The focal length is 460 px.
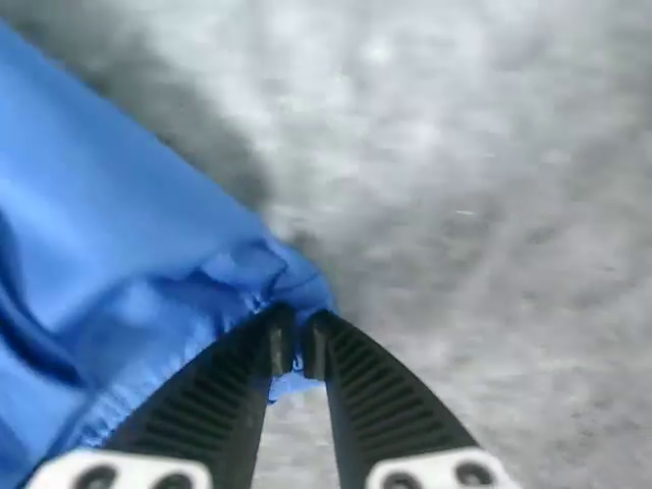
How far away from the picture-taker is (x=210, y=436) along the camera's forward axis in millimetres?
85

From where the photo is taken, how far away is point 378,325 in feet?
0.428

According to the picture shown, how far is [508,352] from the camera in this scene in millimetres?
132

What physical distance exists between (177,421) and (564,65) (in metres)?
0.106

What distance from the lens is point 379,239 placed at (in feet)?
0.392

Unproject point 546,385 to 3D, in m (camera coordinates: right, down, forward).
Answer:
(0.066, 0.043, 0.136)

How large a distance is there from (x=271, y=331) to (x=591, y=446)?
4.33 inches

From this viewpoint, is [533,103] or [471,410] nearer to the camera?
[533,103]

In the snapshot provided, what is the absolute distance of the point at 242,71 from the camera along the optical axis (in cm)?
10.3

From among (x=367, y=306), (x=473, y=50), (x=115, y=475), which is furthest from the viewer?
(x=367, y=306)

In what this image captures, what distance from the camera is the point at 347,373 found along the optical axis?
10.1 centimetres

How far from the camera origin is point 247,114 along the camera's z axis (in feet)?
0.353

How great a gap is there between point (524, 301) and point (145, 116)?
107 millimetres

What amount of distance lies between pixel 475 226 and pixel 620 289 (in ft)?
0.142

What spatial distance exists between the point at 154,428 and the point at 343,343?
4.5cm

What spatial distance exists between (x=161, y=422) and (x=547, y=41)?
0.108m

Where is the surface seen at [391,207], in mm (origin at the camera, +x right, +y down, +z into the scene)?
(18, -8, 115)

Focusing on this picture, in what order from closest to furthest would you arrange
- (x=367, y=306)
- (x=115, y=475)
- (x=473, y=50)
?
1. (x=115, y=475)
2. (x=473, y=50)
3. (x=367, y=306)

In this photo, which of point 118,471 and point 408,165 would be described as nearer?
point 118,471

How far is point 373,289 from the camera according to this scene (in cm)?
12.5

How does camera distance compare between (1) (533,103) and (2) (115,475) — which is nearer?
(2) (115,475)

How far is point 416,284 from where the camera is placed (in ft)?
0.409

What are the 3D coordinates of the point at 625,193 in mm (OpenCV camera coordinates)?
(72, -11, 110)
